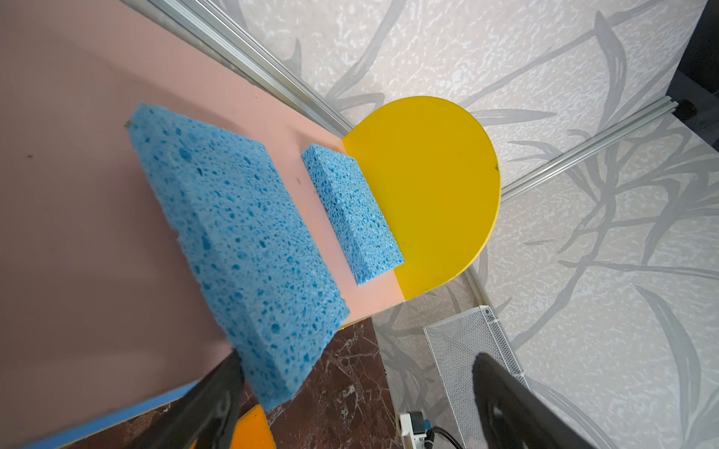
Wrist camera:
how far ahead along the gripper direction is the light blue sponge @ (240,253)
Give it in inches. 0.8 inches more.
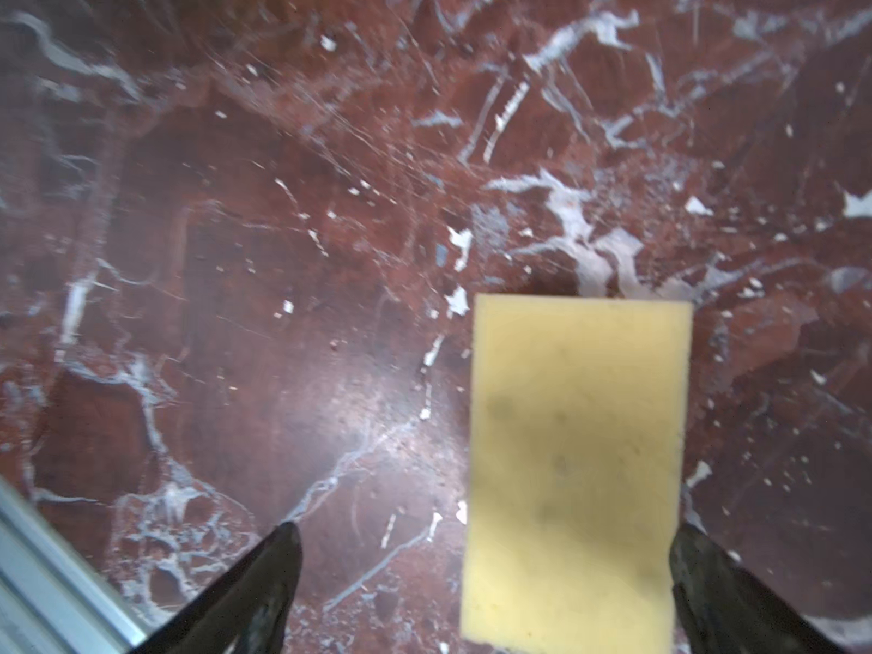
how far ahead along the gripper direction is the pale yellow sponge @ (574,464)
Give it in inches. 1.2 inches more.
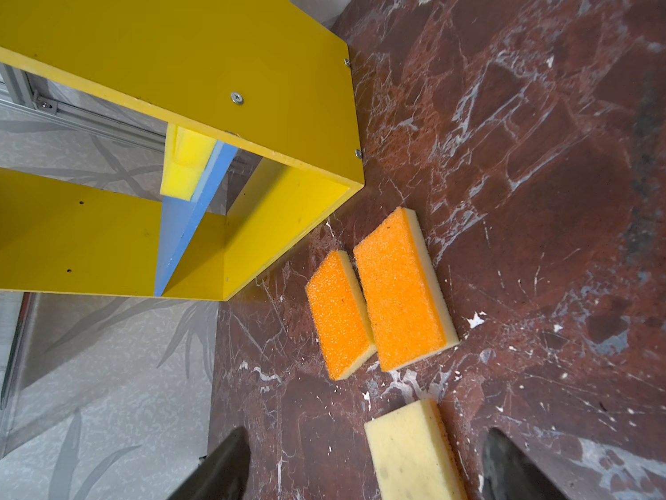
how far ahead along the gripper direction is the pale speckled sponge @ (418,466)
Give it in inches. 2.8 inches more.
